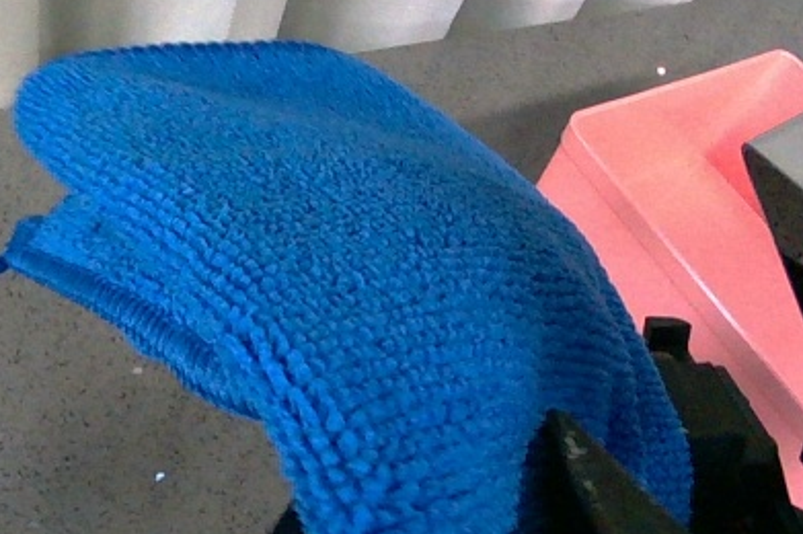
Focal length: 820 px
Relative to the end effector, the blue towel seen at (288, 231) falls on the left.
